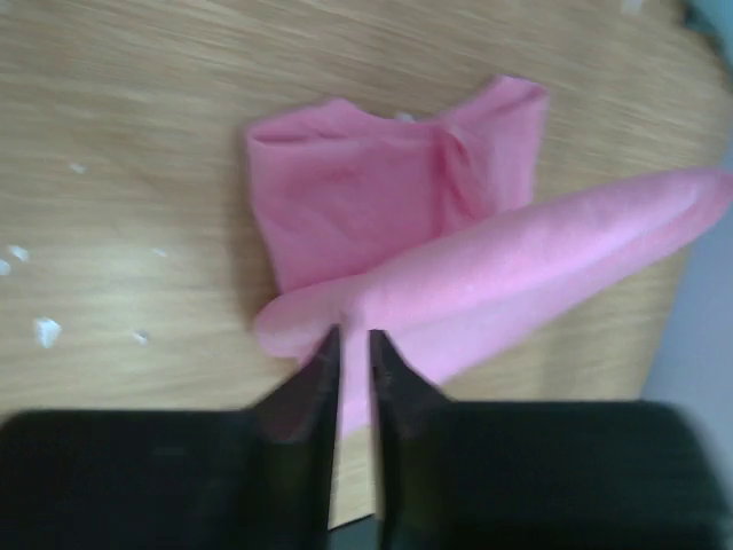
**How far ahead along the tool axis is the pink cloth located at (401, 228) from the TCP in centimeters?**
That'd be 17cm.

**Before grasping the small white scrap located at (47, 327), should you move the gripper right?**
Nope.

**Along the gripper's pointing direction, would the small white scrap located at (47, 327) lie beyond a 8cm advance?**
Nope.

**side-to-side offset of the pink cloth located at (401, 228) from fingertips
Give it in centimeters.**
Best guess: 3cm to the right.

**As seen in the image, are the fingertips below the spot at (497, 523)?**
Nope.

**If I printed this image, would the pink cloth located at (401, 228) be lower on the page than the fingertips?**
Nope.

